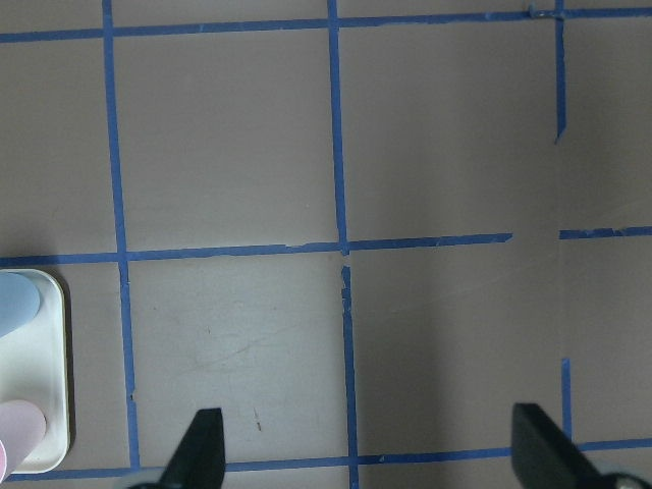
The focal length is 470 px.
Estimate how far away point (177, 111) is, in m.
0.507
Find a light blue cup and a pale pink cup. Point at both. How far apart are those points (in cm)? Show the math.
Light blue cup: at (15, 304), depth ≈ 45.9 cm
Pale pink cup: at (15, 428), depth ≈ 46.0 cm
Offset in the image plane ≈ 12.2 cm
Depth offset = 46.0 - 45.9 = 0.1 cm
Straight-line distance = sqrt(offset in the image plane^2 + depth offset^2) = sqrt(12.2^2 + 0.1^2) = 12.2 cm
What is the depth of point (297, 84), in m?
0.508
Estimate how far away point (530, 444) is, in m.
0.132
